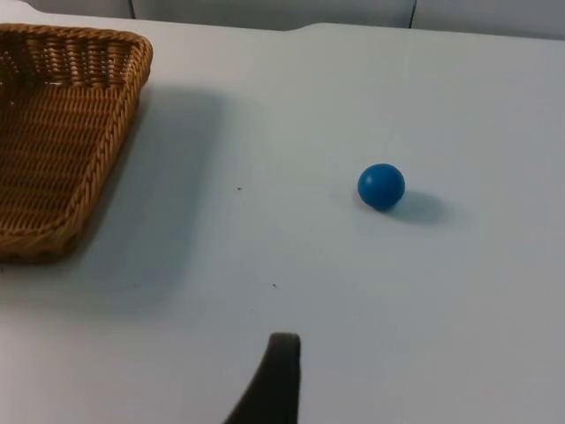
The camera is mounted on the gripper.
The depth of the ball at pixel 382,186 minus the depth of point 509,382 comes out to 8.7 cm.
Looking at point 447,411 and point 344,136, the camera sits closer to point 447,411.
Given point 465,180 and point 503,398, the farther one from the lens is point 465,180.
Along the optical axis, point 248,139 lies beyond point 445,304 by 13.4 cm.
